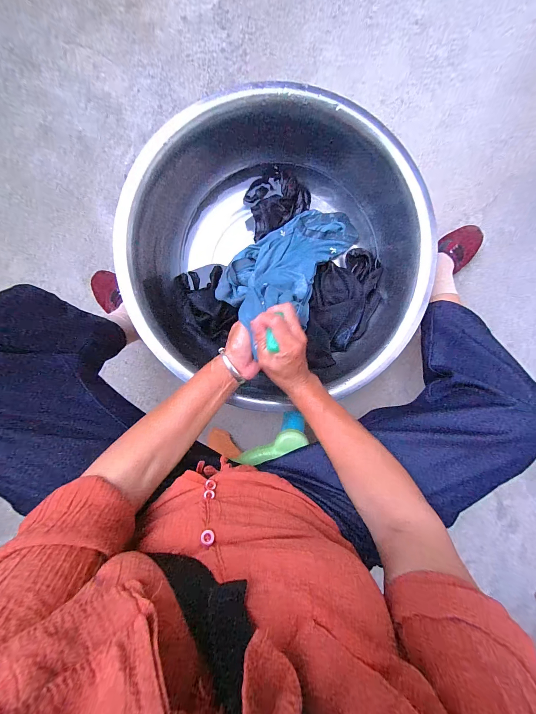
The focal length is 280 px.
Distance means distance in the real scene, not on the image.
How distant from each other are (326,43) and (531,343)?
0.853 meters

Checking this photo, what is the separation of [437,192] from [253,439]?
74.3cm

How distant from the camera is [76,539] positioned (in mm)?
220

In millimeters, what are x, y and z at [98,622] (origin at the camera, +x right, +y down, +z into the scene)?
(-95, 149, 155)

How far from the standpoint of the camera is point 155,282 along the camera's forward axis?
1.826ft

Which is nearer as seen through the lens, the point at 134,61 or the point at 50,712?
the point at 50,712

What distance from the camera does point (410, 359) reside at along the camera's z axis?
0.689 metres

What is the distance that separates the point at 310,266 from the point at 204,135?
301 mm

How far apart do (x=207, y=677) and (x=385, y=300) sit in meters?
0.597

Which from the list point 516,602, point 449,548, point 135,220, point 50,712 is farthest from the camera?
point 516,602

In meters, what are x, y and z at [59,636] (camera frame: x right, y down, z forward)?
(-0.110, 0.147, 0.146)

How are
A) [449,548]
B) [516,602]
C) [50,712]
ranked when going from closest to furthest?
[50,712], [449,548], [516,602]

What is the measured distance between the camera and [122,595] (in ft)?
0.553

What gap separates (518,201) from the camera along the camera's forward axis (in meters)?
0.667

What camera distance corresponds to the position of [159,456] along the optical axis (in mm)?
313

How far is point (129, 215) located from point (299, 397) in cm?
42.3

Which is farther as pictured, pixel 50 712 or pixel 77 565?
pixel 77 565

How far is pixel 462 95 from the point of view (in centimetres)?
64.3

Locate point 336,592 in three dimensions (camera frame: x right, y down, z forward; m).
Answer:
(0.047, 0.164, 0.192)

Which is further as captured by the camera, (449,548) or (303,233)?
(303,233)

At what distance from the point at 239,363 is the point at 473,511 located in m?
0.730

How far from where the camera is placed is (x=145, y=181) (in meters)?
0.475

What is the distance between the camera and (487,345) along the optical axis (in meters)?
0.439
